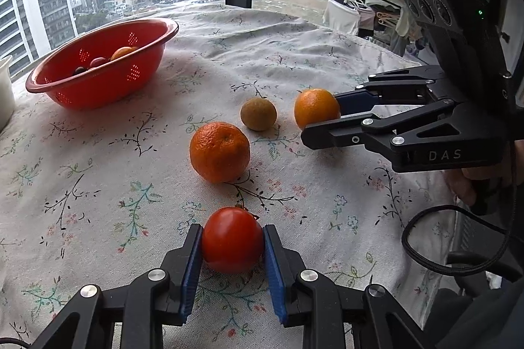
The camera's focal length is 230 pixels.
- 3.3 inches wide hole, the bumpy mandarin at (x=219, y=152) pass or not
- Yes
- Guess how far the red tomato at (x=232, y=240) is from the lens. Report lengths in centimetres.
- Looks like 10.8 centimetres.
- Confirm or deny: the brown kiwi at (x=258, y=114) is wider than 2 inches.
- No
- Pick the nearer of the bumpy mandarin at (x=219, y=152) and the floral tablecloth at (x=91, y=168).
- Closer: the bumpy mandarin
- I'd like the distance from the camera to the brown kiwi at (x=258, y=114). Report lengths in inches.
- 7.4 inches.
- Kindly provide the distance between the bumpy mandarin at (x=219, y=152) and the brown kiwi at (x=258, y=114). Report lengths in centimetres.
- That's roughly 6.3 centimetres.
